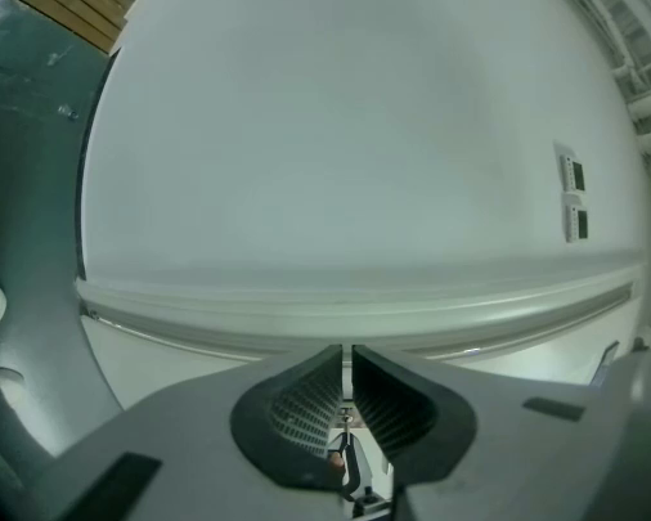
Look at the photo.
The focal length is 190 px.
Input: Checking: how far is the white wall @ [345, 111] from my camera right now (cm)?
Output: Approximately 26.4 cm.
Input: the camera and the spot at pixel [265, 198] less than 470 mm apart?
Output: yes
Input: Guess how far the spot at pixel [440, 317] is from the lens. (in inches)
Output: It's roughly 10.8 in from the lens.
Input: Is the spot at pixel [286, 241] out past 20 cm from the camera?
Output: yes
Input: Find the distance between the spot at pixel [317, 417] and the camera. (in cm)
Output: That's 8.6 cm.
